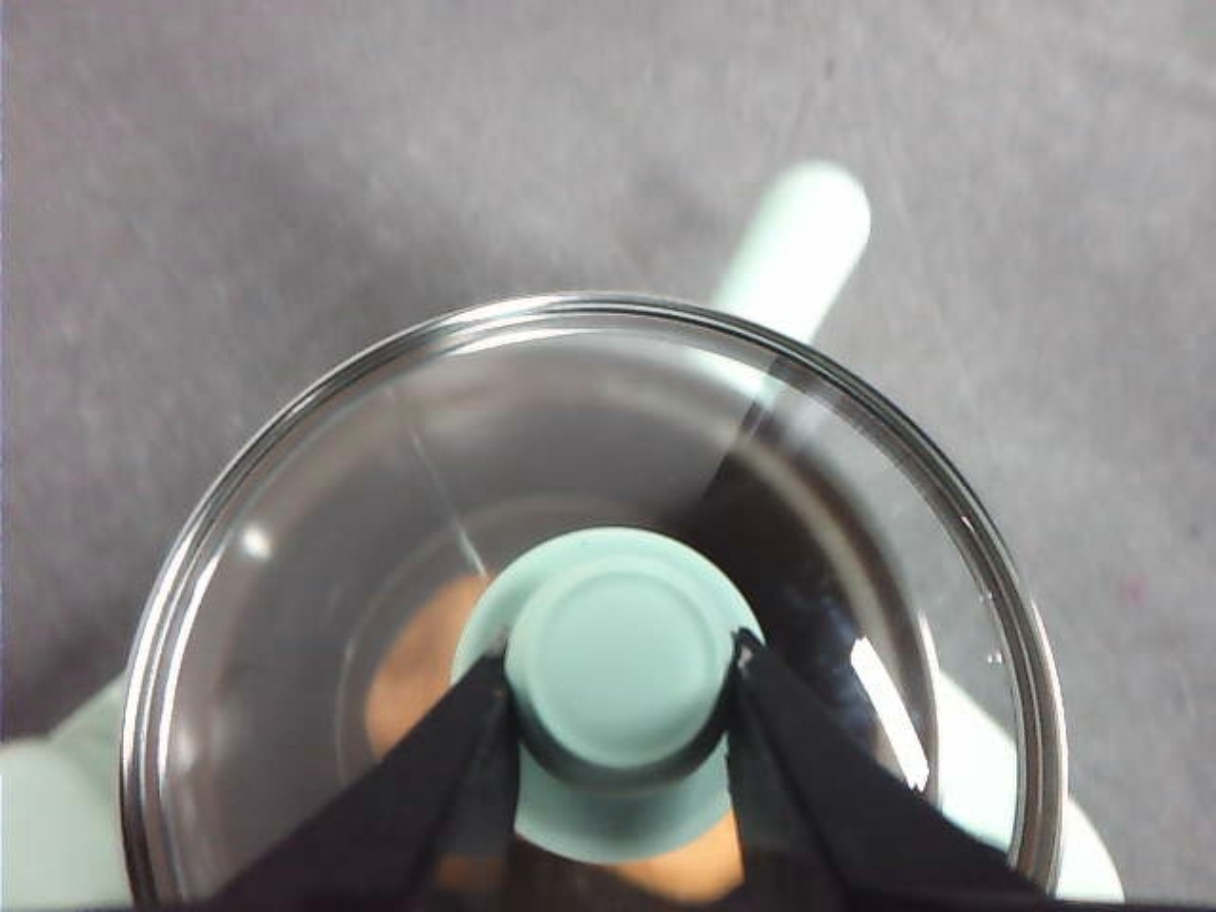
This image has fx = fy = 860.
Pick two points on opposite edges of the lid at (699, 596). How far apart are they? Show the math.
Real size ≈ 16.0 cm
Edges: (150, 598), (1022, 595)
Size in pixels = √((1022 − 150)² + (598 − 595)²) = 872 px
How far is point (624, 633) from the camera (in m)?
0.109
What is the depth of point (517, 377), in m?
0.177
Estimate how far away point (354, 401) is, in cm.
16.9
